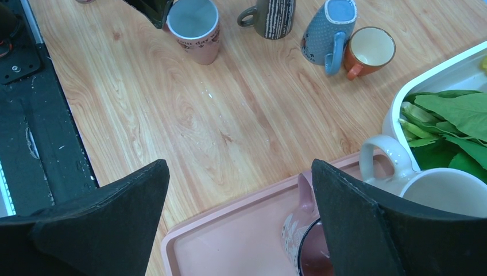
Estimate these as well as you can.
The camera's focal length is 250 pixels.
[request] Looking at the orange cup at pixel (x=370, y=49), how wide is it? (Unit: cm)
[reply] roughly 7.3 cm
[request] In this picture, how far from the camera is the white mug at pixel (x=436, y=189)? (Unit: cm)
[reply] roughly 24.5 cm
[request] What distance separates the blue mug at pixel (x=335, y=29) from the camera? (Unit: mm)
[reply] roughly 327 mm
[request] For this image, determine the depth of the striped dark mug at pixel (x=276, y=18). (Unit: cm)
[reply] roughly 36.7 cm
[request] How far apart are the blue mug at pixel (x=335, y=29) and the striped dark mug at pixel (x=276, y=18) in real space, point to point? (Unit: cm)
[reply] roughly 9.0 cm
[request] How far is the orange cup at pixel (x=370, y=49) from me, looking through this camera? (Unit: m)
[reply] roughly 0.348 m
